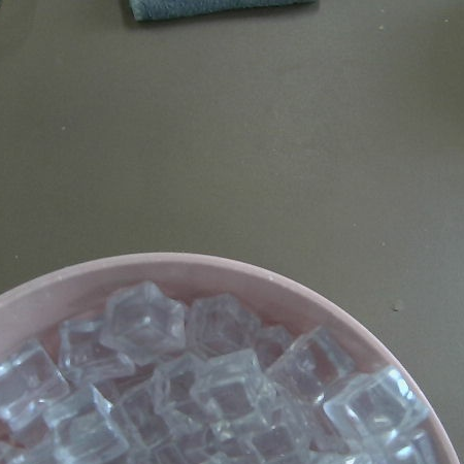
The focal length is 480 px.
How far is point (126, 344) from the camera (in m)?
0.178
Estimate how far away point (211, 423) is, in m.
0.179
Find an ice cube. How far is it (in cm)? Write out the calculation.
Location: (23, 384)
Edges: (5, 359), (40, 413)
Apparent size = sqrt((40 - 5)**2 + (413 - 359)**2) = 64 px
True size ~ 2.5 cm
Depth = focal length * true size / apparent size = 480 * 2.5 / 64 = 18.8 cm
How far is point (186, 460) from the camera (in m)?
0.184
